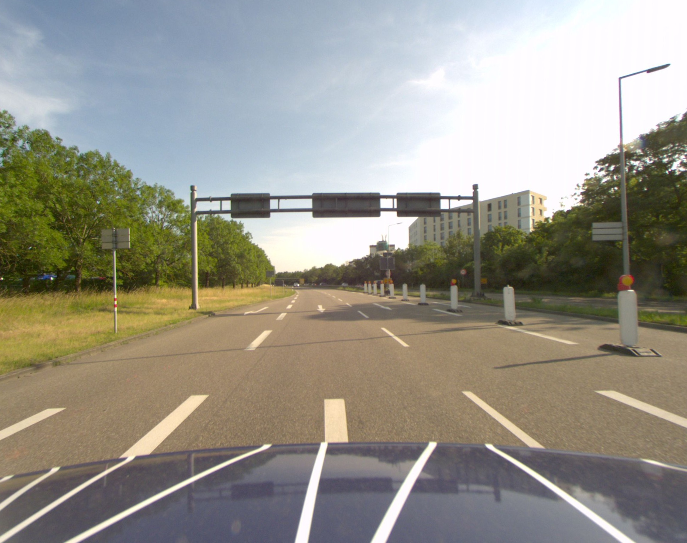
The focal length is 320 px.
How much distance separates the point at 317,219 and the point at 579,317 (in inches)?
539

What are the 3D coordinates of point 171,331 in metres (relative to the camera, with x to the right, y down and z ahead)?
(-6.40, 2.22, 11.41)

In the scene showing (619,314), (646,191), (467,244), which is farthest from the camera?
(467,244)

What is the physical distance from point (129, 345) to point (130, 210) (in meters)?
14.6

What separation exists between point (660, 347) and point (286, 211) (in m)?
16.7

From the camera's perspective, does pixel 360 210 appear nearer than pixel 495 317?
No

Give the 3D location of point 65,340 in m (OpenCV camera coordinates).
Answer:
(-8.27, 2.03, 8.97)

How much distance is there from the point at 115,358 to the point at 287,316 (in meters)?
8.47

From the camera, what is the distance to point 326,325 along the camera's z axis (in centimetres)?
1205

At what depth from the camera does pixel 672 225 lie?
20.7 m

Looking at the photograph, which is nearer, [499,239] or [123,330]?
[123,330]

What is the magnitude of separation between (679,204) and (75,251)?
38350 mm

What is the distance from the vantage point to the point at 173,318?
47.1ft

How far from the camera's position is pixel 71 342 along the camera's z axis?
872cm

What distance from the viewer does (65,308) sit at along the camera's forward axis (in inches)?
572

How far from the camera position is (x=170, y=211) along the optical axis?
3089 centimetres

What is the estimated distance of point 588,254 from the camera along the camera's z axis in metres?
32.9

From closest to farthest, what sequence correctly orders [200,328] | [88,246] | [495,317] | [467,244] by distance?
[200,328] < [495,317] < [88,246] < [467,244]

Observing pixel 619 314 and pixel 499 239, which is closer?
pixel 619 314

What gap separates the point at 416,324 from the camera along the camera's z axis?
39.2 ft

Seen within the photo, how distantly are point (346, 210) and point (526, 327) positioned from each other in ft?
39.4

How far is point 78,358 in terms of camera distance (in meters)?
6.94

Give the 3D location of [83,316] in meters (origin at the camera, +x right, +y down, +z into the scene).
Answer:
(-12.05, 2.07, 14.04)
